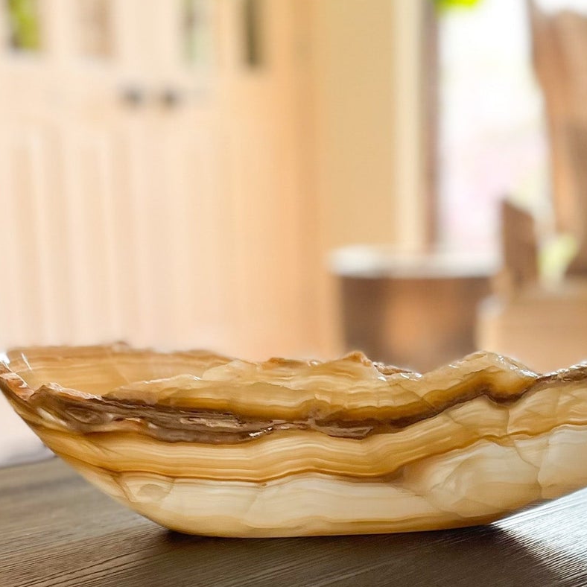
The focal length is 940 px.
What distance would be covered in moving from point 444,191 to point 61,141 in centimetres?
134

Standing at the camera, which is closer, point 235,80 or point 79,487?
point 79,487

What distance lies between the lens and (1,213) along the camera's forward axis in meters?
2.33

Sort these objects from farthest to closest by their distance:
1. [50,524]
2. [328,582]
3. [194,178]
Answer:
[194,178], [50,524], [328,582]

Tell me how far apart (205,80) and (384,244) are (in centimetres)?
81

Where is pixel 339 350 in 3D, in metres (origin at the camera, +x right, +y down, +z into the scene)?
(0.13, 0.16, 2.65)

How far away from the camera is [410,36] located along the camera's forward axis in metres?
3.11

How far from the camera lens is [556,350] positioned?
1.50 metres

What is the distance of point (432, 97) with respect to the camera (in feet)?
10.3

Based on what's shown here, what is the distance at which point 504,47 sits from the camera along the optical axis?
10.1ft

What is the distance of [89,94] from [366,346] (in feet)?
3.72

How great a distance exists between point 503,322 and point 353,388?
45.2 inches

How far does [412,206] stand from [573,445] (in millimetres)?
2795

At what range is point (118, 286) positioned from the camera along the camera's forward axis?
8.74 ft

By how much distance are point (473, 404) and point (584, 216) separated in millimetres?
1266

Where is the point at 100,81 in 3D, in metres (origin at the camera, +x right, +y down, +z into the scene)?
(-0.53, -0.58, 2.59)

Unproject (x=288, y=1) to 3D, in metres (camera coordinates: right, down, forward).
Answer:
(-0.02, -1.00, 3.18)

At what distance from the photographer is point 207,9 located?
297cm

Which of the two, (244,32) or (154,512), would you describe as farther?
(244,32)

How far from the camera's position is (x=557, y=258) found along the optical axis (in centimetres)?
312

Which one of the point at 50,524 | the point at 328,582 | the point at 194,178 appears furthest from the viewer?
the point at 194,178

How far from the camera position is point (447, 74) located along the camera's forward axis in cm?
315

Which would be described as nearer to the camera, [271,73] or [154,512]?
[154,512]
